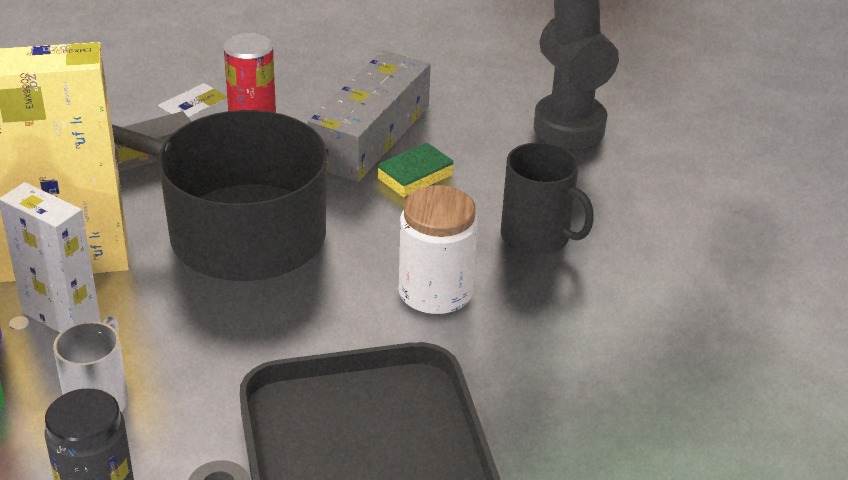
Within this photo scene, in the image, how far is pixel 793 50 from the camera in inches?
79.05

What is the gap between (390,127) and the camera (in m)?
1.736

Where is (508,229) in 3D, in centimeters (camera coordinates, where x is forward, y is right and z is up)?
(158.6, 10.4, 1.3)

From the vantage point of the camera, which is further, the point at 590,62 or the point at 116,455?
the point at 590,62

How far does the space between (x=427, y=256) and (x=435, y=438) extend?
0.212 meters

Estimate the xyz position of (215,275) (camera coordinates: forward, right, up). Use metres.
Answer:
(1.528, -0.248, -0.042)

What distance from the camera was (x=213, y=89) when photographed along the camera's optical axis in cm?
186.0

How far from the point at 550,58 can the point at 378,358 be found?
0.543 m

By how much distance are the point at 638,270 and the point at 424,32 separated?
0.631 meters

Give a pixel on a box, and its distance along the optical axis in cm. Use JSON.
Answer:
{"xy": [372, 113], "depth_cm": 169.2}

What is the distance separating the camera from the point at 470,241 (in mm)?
1441

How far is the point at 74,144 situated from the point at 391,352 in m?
0.418

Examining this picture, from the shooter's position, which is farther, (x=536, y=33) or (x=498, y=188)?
(x=536, y=33)

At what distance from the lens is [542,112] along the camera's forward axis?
177.7 cm

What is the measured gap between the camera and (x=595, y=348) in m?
1.456

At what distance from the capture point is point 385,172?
5.505ft

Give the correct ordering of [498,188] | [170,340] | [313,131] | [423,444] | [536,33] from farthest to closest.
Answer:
[536,33], [498,188], [313,131], [170,340], [423,444]

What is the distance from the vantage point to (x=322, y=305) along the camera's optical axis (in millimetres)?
1498
